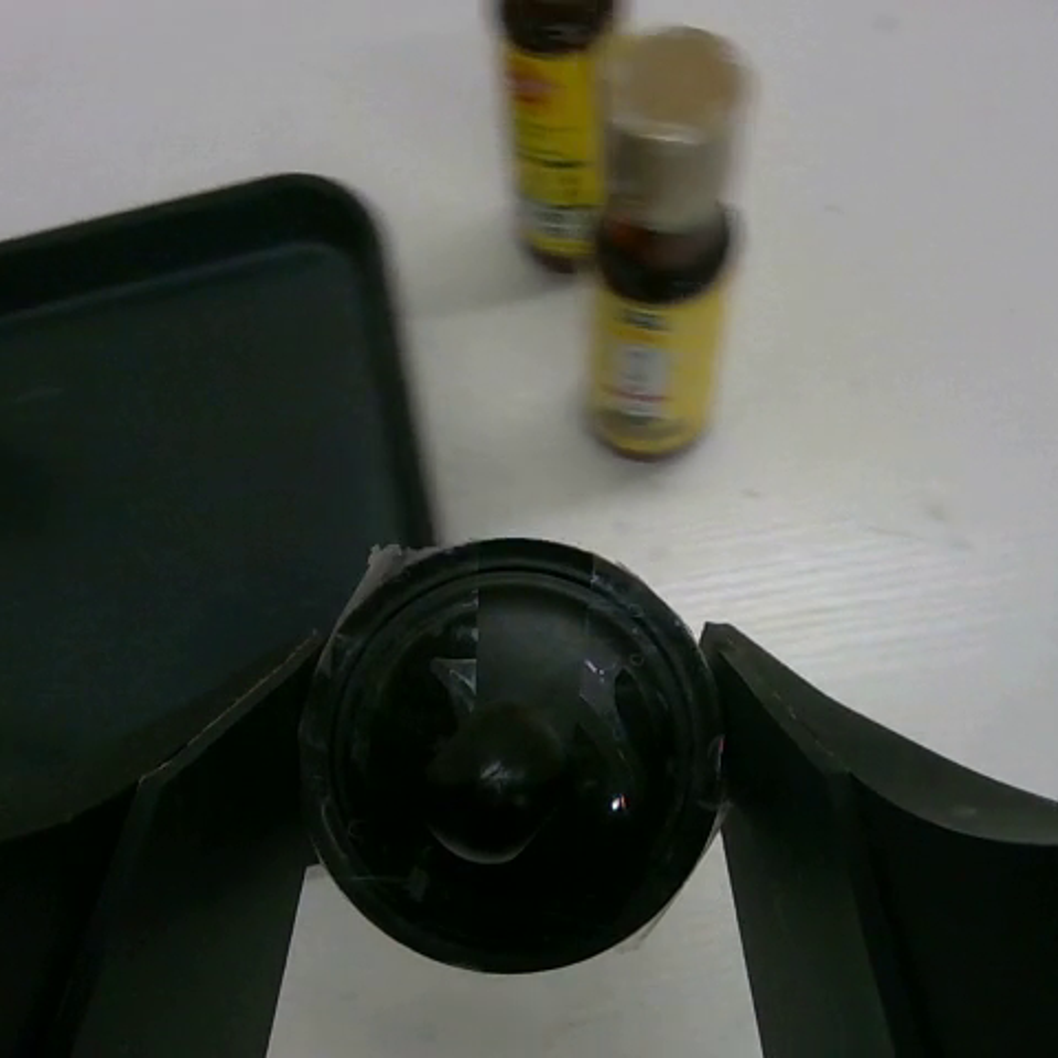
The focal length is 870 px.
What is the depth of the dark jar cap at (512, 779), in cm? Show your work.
Physical size ~ 5.6 cm
Opposite edges: (512, 541), (512, 970)
Apparent size = 970 - 541 = 429 px
Distance from the camera = focal length * physical size / apparent size = 870 * 5.6 / 429 = 11.4 cm
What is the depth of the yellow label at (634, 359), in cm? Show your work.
Physical size ~ 3.5 cm
Opposite edges: (591, 355), (714, 368)
Apparent size = sqrt((714 - 591)**2 + (368 - 355)**2) = 124 px
Distance from the camera = focal length * physical size / apparent size = 870 * 3.5 / 124 = 24.6 cm
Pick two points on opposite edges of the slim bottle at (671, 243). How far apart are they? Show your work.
Physical size ~ 3.1 cm
Opposite edges: (598, 238), (732, 248)
Apparent size = sqrt((732 - 598)**2 + (248 - 238)**2) = 134 px
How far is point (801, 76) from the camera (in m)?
0.34
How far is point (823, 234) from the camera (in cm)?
32.0
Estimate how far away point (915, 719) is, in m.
0.27
